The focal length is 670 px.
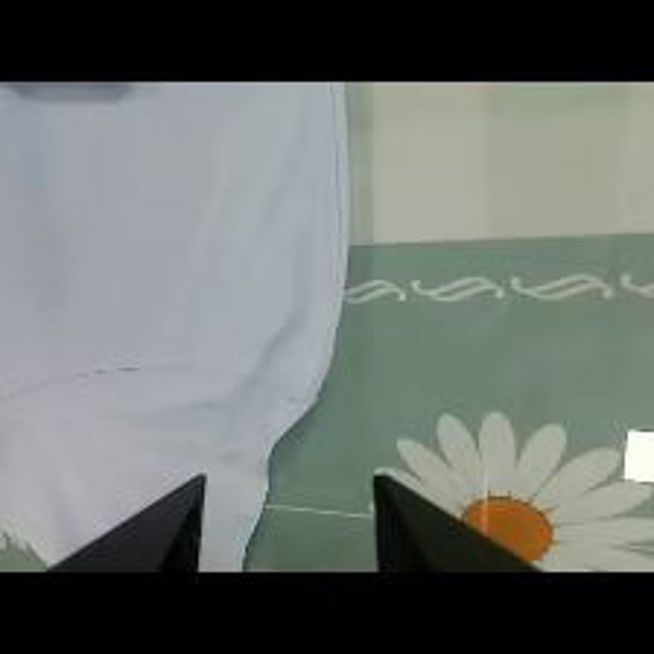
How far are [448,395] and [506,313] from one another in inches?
1.73

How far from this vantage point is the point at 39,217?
0.31 meters

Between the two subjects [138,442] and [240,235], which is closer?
[240,235]

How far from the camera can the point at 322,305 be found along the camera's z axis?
279mm

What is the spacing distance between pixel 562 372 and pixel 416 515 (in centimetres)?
12.5

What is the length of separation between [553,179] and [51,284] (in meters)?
0.23

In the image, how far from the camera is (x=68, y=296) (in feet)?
1.07

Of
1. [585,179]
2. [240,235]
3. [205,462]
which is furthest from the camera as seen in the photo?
[205,462]

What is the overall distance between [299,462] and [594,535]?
134 millimetres

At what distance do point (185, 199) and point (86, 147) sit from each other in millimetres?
48

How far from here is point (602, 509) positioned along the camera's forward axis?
0.913ft

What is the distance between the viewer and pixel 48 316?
0.34 metres

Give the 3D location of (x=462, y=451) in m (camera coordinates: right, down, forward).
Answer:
(0.077, 0.038, 0.289)

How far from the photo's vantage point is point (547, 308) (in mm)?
247

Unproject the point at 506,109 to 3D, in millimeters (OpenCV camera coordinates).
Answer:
(73, -84, 220)

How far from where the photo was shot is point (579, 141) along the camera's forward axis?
218 millimetres

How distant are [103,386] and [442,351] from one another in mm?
176

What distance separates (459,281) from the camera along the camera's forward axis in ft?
0.83

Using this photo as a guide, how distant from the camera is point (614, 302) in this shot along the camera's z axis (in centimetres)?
23.8

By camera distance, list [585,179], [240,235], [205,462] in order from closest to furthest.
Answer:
[585,179], [240,235], [205,462]

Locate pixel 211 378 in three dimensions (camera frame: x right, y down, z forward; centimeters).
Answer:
(-3.5, 0.7, 32.0)

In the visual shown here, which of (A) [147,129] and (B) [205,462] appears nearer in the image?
(A) [147,129]

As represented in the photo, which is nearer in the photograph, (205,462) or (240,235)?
(240,235)
